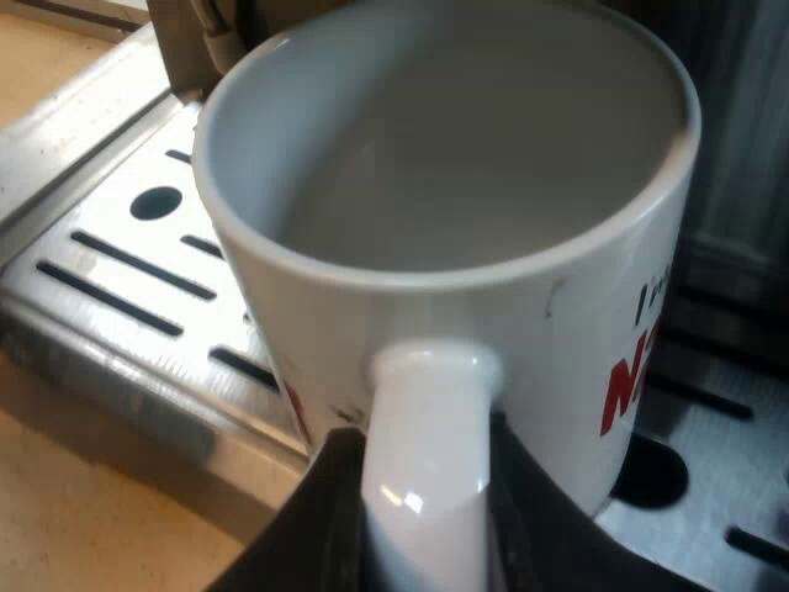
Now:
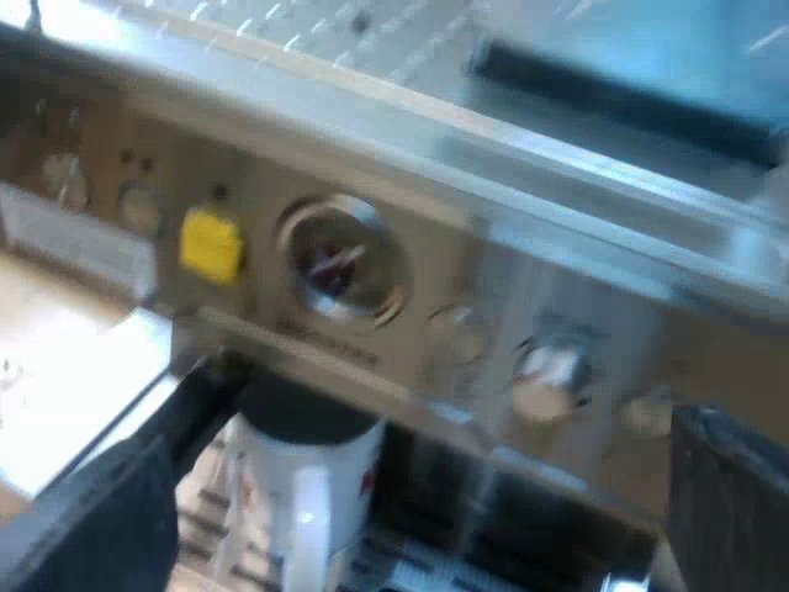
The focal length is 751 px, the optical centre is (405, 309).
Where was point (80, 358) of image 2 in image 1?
[48, 98]
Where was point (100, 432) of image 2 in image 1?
[46, 181]
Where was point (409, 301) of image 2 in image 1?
out of view
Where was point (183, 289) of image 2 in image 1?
out of view
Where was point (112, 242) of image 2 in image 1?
out of view
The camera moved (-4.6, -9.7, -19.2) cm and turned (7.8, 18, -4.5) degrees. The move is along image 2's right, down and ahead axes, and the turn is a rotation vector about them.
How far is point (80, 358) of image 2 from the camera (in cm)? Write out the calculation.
Match in image 1: (48, 98)
Lens distortion: small
Corrected for the turn = (48, 98) rotated by (-7.8, -18, 4.5) degrees = (-265, 127)
Parallax in x = -265 - 80 = -345 px
Pixels from centre = -265 - 405 = -670 px
Depth = (focal length * move right - pixels from centre * move ahead) / parallax = (751 * (-4.6) - (-670) * (-19.2)) / (-345) = (-3454.6 - 12864) / (-345) = -16318.6 / (-345) = 47.3 cm
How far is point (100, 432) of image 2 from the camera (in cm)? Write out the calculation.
Match in image 1: (46, 181)
Lens distortion: small
Corrected for the turn = (46, 181) rotated by (-7.8, -18, 4.5) degrees = (-286, 223)
Parallax in x = -286 - 100 = -386 px
Pixels from centre = -286 - 405 = -691 px
Depth = (focal length * move right - pixels from centre * move ahead) / parallax = (751 * (-4.6) - (-691) * (-19.2)) / (-386) = (-3454.6 - 13267.2) / (-386) = -16721.8 / (-386) = 43.3 cm
